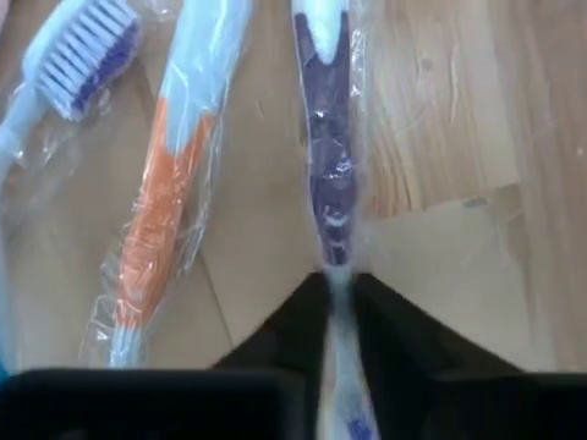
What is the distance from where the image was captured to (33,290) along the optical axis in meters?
0.094

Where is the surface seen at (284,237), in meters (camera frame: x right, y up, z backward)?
(-0.002, -0.004, -0.086)

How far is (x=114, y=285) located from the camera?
89 mm

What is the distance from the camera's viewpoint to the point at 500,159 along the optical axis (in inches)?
3.37

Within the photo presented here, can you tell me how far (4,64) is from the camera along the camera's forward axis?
0.289 feet

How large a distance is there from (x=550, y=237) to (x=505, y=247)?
0.011 meters

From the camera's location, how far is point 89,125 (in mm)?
86

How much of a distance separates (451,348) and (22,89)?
0.102m

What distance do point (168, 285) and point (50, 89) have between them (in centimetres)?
4.9

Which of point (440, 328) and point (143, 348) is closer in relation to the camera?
point (440, 328)

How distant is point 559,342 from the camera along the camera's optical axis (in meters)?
0.094

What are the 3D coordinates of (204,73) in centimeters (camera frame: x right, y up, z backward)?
(-1.8, 2.9, -8.1)

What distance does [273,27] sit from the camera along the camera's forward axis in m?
0.078

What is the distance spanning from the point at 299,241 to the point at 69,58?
6.1 cm

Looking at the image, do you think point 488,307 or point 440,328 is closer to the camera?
point 440,328

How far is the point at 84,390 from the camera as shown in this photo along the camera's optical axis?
0.036 meters
